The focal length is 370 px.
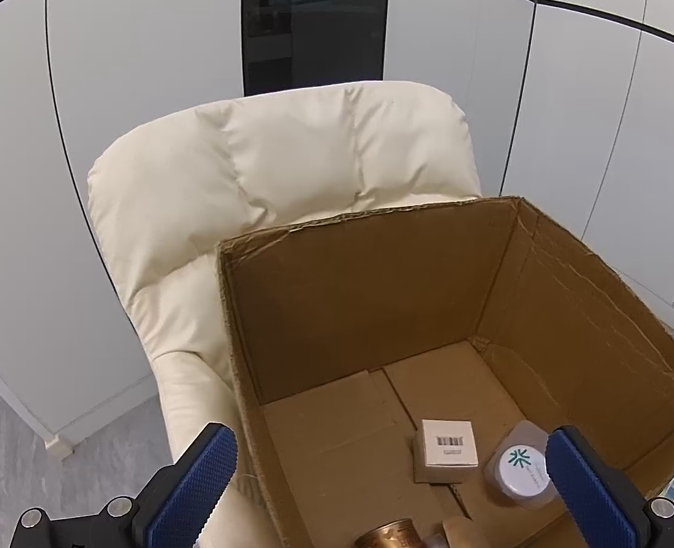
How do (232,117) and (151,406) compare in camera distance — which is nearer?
(232,117)

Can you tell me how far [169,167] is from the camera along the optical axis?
361 millimetres

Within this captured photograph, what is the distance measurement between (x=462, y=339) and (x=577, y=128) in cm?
115.2

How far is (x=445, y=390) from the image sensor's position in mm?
408

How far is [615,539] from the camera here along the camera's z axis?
0.046 metres

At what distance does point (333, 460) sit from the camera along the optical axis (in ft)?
1.130

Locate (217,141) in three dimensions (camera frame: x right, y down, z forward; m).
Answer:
(-0.140, -0.155, 0.395)

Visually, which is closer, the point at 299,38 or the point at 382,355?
the point at 382,355

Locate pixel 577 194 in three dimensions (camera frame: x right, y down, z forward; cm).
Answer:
(91.6, -34.4, 120.6)

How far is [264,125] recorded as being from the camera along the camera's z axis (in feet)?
1.373

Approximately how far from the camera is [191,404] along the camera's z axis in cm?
29.4

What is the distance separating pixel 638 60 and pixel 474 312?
1173mm

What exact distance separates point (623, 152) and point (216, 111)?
1.294 meters

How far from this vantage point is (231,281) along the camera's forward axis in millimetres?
285

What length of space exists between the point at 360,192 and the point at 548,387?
343 mm

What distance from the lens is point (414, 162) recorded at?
0.481 m

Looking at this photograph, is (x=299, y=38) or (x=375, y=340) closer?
(x=375, y=340)

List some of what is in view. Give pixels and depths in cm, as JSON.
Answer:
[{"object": "beige small carton", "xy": [448, 444], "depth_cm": 30.7}, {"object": "cream chair", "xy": [284, 156], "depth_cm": 43.3}, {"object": "white lid", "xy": [524, 472], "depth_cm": 27.9}]
